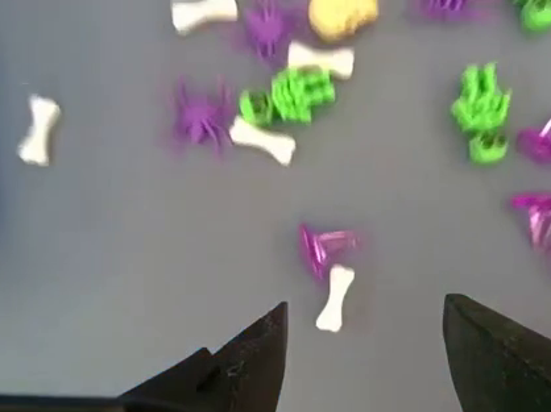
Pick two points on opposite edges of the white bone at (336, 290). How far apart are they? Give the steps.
Real size: about 2.6 cm
Opposite edges: (327, 331), (343, 266)
Apparent size = sqrt((343 - 327)^2 + (331 - 266)^2) = 67 px
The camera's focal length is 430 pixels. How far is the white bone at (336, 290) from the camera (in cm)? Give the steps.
Depth = focal length * real size / apparent size = 430 * 2.6 / 67 = 16.7 cm
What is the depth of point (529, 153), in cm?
16.0
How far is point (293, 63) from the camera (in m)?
0.158
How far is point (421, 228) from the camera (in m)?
0.163
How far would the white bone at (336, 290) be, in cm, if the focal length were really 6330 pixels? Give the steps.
Depth = focal length * real size / apparent size = 6330 * 2.6 / 67 = 245.6 cm
